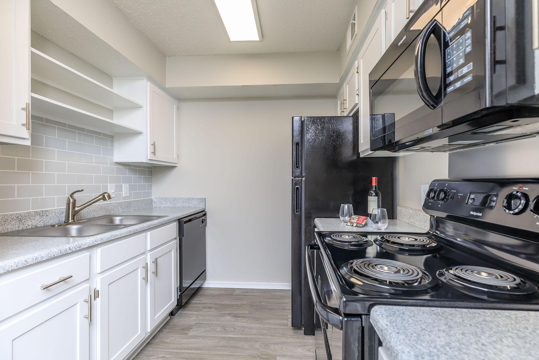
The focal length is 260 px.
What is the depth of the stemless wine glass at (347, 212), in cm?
164.5
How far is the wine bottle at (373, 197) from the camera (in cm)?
179.6
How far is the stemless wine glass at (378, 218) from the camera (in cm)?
143.1
